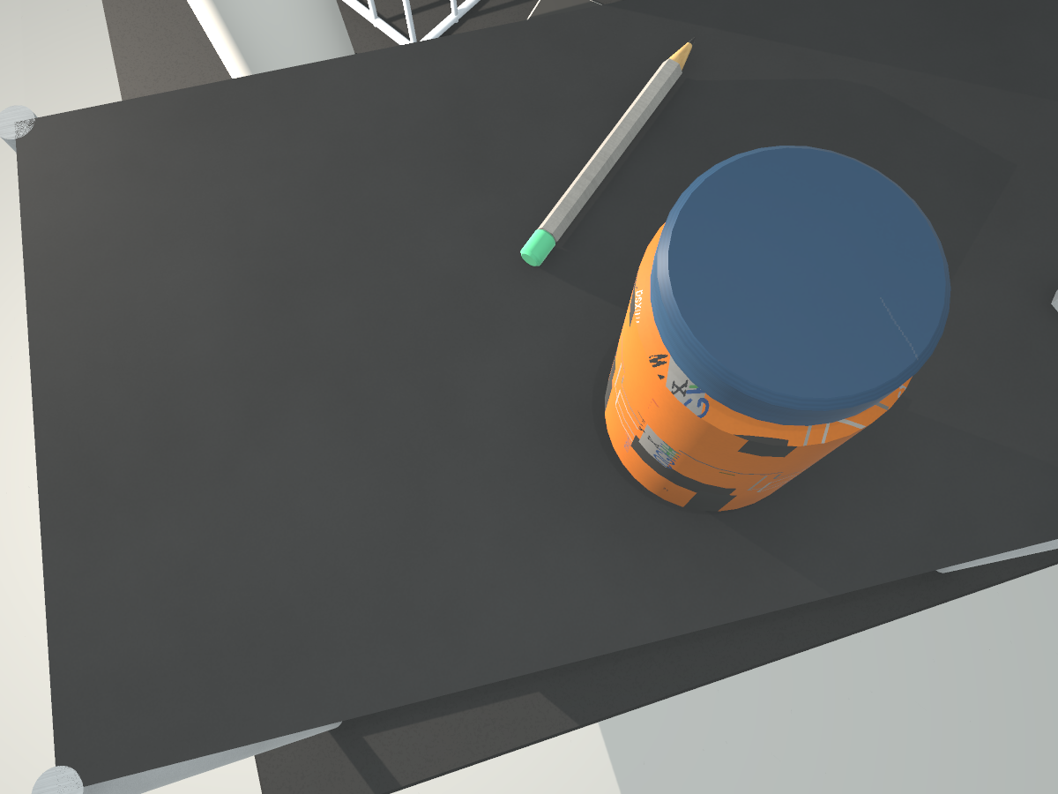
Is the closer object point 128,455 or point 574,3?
point 128,455

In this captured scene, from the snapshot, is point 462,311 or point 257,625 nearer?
point 257,625

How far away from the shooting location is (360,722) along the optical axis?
1.876ft

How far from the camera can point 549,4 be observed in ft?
2.44

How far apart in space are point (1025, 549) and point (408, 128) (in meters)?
0.43

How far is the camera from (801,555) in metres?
0.26

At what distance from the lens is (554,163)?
0.30 m

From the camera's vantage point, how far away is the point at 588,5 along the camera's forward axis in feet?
2.44

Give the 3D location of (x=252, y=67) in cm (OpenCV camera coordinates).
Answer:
(-14.2, -17.0, 42.9)

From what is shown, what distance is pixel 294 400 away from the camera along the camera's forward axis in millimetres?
277

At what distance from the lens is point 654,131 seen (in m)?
0.31

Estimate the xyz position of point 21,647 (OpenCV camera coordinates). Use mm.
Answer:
(-750, 369, 1232)

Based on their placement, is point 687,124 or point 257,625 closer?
point 257,625

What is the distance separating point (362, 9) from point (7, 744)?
1.13 metres

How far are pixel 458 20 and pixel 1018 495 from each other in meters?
0.65

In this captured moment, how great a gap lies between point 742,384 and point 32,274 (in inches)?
9.96

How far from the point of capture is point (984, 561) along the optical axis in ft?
1.77
